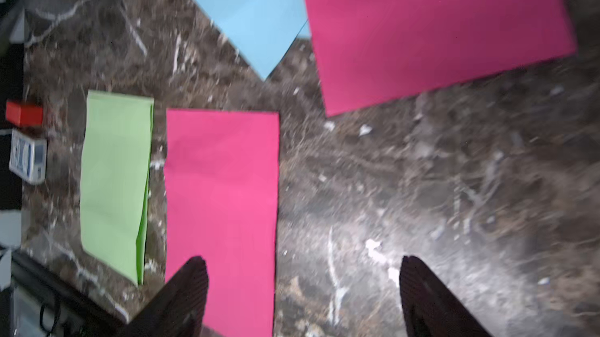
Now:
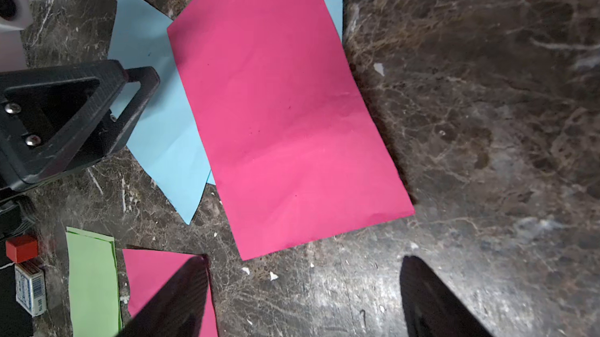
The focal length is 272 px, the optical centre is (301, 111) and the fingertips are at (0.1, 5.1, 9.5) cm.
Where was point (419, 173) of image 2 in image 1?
[583, 16]
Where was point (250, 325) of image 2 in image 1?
[322, 181]
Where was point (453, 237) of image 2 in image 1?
out of view
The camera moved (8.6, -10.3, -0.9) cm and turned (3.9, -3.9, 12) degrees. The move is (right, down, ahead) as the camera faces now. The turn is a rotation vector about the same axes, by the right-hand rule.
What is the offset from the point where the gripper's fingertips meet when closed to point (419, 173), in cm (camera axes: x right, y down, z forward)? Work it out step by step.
Same point in image 1: (583, 16)
Lens distortion: small
With the camera's turn undone = (583, 16) rotated by (-3.9, 3.9, -12) degrees = (589, -30)
Shift in y = -30 - 173 = -203 px
Pixels from centre = -30 - 111 = -141 px
Depth = (focal length * move down - pixels from centre * move ahead) / shift = (272 * (-10.3) - (-141) * (-0.9)) / (-203) = (-2801.6 - 126.9) / (-203) = -2928.5 / (-203) = 14.4 cm
Right of the camera ≈ 6.3 cm
Down from the camera ≈ 3.1 cm
From the fingertips = (right, down, depth) - fingertips = (6.3, 3.1, 14.4) - (0.1, 5.1, 9.5) = (6.2, -2.0, 4.9) cm
If I closed now, would that point be between the fingertips? no
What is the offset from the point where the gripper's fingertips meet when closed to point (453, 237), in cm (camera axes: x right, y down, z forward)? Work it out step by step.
Same point in image 1: out of view, so can't triangulate
Depth by eye ≈ 14.3 cm
Right of the camera ≈ 8.0 cm
Down from the camera ≈ 6.2 cm
From the fingertips = (right, down, depth) - fingertips = (8.0, 6.2, 14.3) - (0.1, 5.1, 9.5) = (7.9, 1.1, 4.8) cm
If I closed now, would that point be between the fingertips? no
